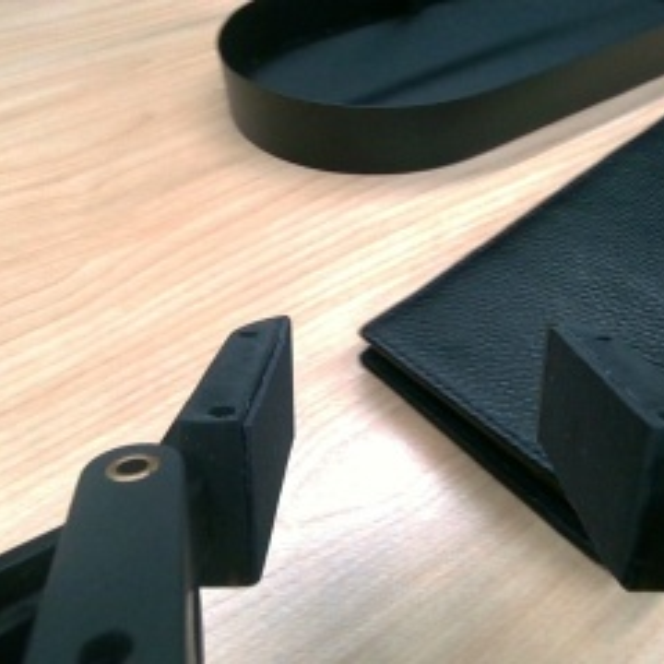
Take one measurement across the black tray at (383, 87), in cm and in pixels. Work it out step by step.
True size ≈ 19.9 cm
Edge pixels: (228, 85), (637, 85)
Size in pixels = 637 - 228 = 409 px
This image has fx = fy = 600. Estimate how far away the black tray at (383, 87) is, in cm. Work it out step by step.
Depth = focal length · true size / size in pixels = 600 · 19.9 / 409 = 29.2 cm
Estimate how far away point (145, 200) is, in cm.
24.8
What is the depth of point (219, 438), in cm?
7.2
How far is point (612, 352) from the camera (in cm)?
8.9
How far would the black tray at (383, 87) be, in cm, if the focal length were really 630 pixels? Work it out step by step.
Depth = focal length · true size / size in pixels = 630 · 19.9 / 409 = 30.7 cm
